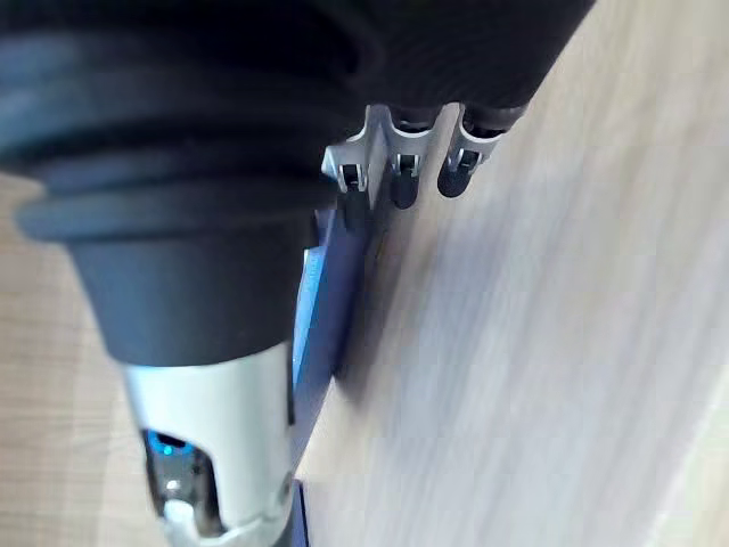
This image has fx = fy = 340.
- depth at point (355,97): 6.2 cm
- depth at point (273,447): 8.3 cm
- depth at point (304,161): 6.1 cm
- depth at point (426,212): 23.7 cm
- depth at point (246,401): 7.3 cm
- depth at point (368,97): 6.5 cm
